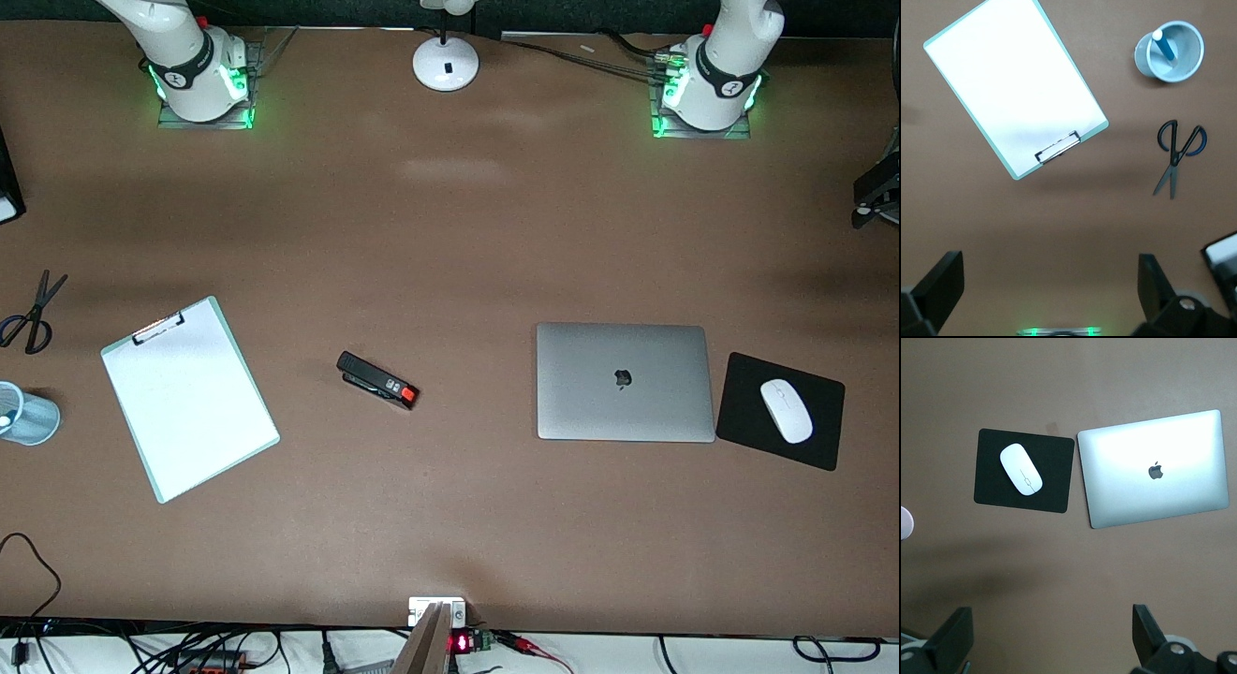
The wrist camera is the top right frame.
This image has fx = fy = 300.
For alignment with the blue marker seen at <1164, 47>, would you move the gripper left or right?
Right for the blue marker seen at <1164, 47>.

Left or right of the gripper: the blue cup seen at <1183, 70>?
My answer: right.

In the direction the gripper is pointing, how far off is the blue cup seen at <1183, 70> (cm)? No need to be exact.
About 35 centimeters along the axis.

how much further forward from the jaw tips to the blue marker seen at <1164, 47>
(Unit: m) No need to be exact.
Roughly 0.33 meters.

